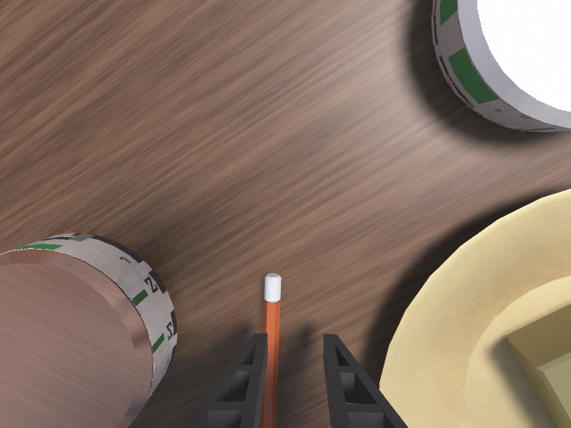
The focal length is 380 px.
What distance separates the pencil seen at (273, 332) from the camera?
6.5 inches
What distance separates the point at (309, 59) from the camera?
5.9 inches
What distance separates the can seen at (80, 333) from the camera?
5.6 inches
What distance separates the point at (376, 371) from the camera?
6.8 inches
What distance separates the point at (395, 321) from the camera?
6.6 inches
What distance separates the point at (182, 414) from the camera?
7.3 inches
